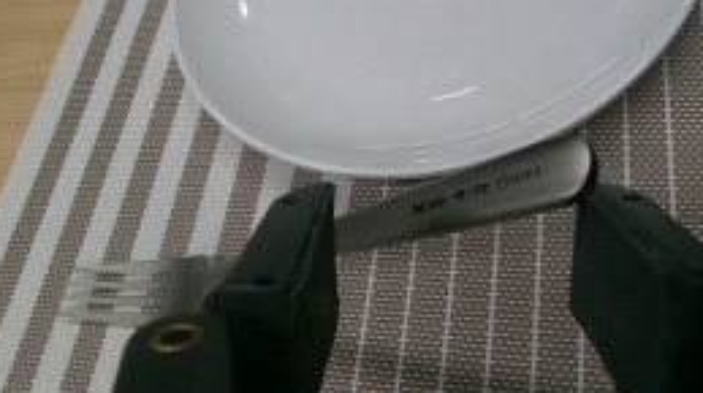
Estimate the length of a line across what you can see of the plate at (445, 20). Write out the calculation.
Actual span: about 18.2 cm
Endpoints: (175, 20), (682, 20)
Span in the image = 682 - 175 = 507 px
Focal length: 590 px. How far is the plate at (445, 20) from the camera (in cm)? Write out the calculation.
Depth = focal length * actual span / span in the image = 590 * 18.2 / 507 = 21.2 cm
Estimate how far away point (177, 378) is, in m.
0.061
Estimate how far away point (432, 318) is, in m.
0.177
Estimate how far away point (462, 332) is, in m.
0.173
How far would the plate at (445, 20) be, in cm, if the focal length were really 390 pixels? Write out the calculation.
Depth = focal length * actual span / span in the image = 390 * 18.2 / 507 = 14.0 cm
